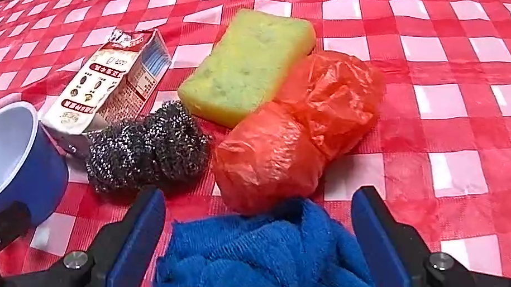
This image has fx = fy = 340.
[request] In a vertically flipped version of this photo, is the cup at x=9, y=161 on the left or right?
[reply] Left.
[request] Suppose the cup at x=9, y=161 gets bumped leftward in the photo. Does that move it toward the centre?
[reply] No.
